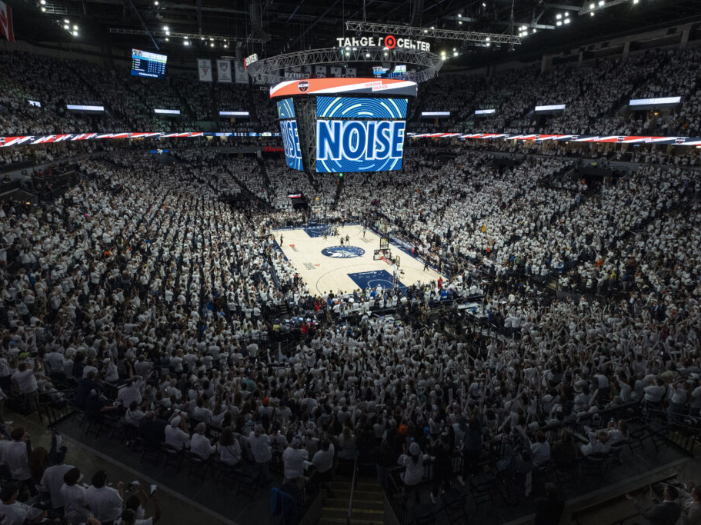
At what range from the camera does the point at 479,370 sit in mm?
10863

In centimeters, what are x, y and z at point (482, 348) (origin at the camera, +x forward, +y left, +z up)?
(1602, -495, -322)

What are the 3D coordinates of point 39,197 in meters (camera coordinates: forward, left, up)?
(21.52, 15.53, 3.23)

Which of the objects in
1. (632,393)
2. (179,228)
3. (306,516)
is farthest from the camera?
(179,228)

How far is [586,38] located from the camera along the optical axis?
1507 inches

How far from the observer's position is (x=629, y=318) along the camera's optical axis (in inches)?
575

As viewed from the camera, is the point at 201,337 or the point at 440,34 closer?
the point at 201,337

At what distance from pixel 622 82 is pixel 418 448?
37.8 m

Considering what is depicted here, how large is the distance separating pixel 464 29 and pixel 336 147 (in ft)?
54.6

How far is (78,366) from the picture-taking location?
829cm

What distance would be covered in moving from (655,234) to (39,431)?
82.8 ft

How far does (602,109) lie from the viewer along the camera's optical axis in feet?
108

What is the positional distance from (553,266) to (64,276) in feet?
70.9

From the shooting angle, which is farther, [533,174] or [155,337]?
[533,174]

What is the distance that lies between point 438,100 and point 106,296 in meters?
47.2

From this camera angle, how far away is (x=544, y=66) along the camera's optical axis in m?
44.4

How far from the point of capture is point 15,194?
21.5m

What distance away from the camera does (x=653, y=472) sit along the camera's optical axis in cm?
668

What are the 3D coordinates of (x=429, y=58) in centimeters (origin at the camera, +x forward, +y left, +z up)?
(2107, -389, 1006)

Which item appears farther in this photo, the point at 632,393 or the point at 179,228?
the point at 179,228

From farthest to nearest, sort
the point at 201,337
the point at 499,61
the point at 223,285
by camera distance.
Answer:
the point at 499,61 → the point at 223,285 → the point at 201,337

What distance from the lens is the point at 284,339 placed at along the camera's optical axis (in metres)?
16.7

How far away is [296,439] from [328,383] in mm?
3156
